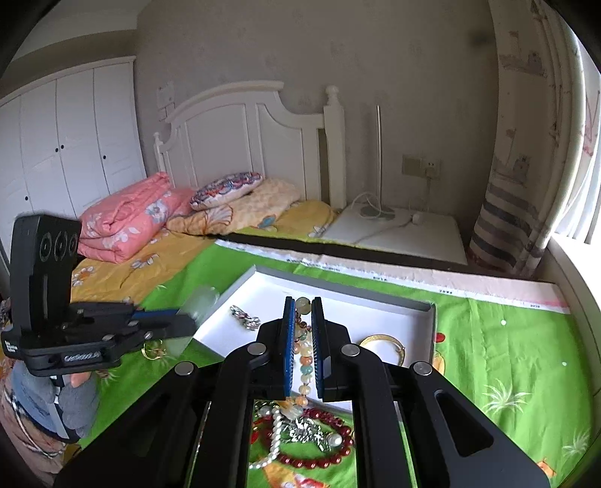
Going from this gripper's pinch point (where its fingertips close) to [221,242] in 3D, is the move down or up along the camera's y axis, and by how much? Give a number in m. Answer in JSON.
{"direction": "up", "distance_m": 0.051}

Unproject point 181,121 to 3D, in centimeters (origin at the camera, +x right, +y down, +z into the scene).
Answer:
(-84.2, -88.7, 128.4)

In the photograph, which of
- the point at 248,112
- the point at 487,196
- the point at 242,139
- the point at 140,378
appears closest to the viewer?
the point at 140,378

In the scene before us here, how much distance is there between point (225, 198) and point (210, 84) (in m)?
0.86

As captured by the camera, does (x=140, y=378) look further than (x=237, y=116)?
No

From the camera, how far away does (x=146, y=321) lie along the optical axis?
0.14 meters

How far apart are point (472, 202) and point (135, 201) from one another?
1592 millimetres

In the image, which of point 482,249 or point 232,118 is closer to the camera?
point 482,249

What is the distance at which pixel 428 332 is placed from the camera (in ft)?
0.81

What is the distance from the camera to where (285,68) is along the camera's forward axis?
883 mm

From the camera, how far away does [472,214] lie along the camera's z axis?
2.756 feet

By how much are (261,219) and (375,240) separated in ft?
1.48

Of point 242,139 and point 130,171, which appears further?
point 130,171

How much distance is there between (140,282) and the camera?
2.269ft

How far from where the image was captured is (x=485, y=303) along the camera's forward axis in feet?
0.93

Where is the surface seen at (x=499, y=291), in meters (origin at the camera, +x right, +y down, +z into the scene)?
(0.354, 0.077, 0.298)

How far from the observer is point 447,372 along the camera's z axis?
0.21 meters

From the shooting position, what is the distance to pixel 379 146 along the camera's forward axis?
840 millimetres

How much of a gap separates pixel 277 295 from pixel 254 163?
1036 mm

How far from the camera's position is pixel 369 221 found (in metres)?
0.91

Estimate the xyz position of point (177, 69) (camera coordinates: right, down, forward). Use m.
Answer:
(-0.912, -1.306, 1.120)

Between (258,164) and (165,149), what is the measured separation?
983 mm

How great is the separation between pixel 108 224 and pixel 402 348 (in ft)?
3.81

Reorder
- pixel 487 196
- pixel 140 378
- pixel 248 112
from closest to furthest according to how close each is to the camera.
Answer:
pixel 140 378 → pixel 487 196 → pixel 248 112

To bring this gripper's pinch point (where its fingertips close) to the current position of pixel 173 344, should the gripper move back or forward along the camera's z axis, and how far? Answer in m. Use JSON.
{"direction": "forward", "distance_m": 0.028}

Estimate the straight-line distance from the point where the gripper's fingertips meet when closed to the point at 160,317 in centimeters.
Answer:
10.8

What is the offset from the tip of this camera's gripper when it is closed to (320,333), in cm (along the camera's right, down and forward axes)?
(0.7, -0.1, -3.8)
